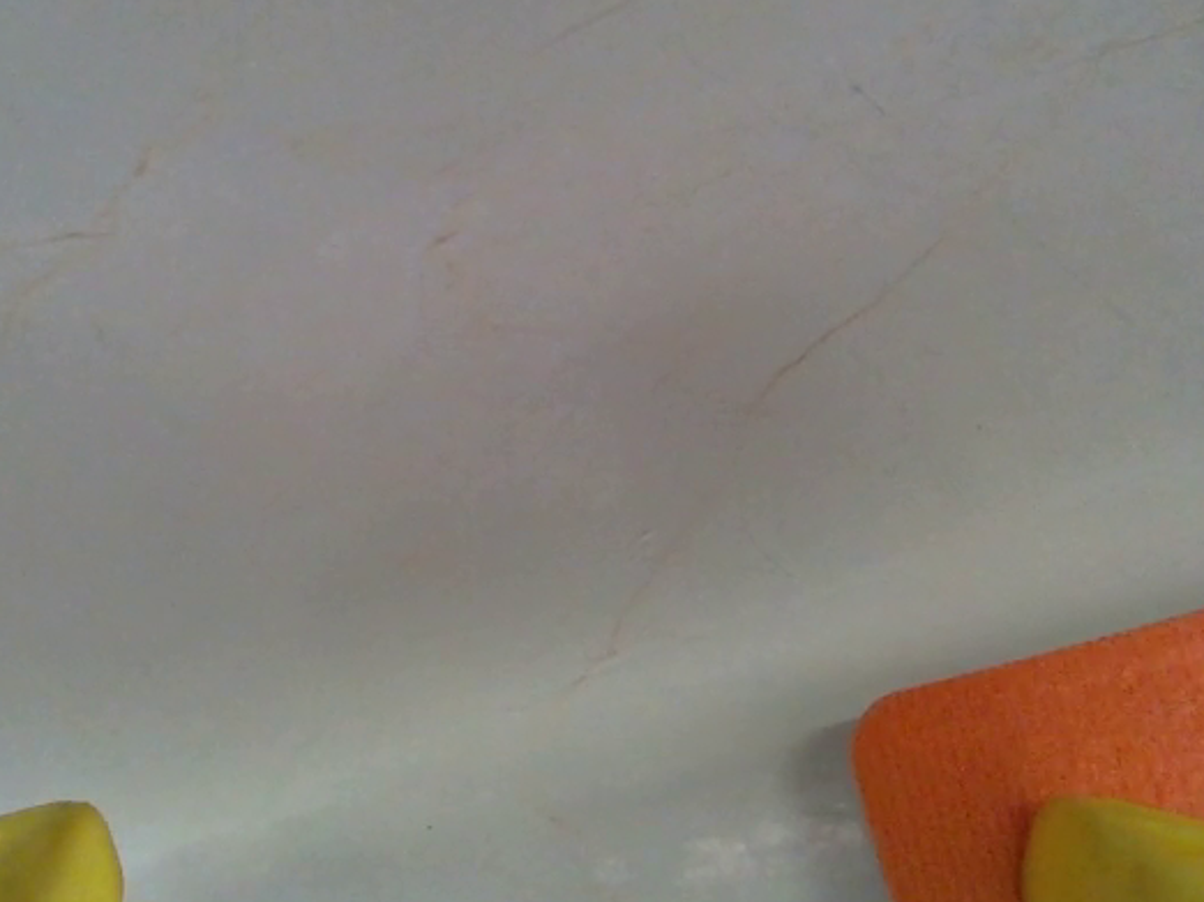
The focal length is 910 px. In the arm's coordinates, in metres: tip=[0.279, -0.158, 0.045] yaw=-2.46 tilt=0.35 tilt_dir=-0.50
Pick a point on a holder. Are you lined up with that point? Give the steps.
Holder: pixel (1059, 755)
Spot straight below the gripper: (596, 740)
Gap right in the picture ≈ 0.057 m
Gap up in the picture ≈ 0.002 m
Picture right, in the arm's axes = (cos(yaw), sin(yaw)) = (cos(-2.46), sin(-2.46)) = (-0.777, -0.630)
Picture up, in the arm's axes = (-sin(yaw), cos(yaw)) = (0.630, -0.777)
Move = gap right * picture right + gap up * picture up = 0.057 * (-0.777, -0.630) + 0.002 * (0.630, -0.777) = (-0.043, -0.037) m
New position = tip + move = (0.279, -0.158) + (-0.043, -0.037) = (0.236, -0.195) m
Distance to move = sqrt((-0.043)^2 + (-0.037)^2) = 0.057 m
Lined up (within 0.02 m)? 0.057 >= 0.02, so no
